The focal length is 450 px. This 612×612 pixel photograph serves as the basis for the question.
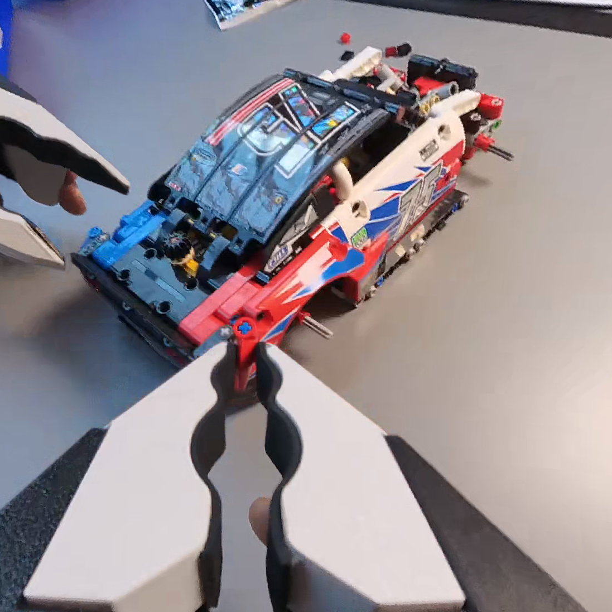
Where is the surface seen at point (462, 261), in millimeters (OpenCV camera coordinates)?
(79, -19, 258)

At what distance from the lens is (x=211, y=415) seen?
9.6cm

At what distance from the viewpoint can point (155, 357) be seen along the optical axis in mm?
238

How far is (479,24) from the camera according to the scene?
1.306 ft

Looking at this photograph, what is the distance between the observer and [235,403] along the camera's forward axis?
21.7 cm

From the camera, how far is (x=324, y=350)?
23.1cm

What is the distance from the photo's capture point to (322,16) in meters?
0.443

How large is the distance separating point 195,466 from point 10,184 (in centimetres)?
37.4

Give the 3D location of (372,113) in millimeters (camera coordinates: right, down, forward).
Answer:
(26, -81, 224)

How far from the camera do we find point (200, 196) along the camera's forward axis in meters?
0.220

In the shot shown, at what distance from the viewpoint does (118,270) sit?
8.41 inches

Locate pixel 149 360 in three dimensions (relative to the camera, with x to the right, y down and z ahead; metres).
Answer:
(-0.087, 0.032, 0.237)

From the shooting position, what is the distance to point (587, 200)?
275 millimetres
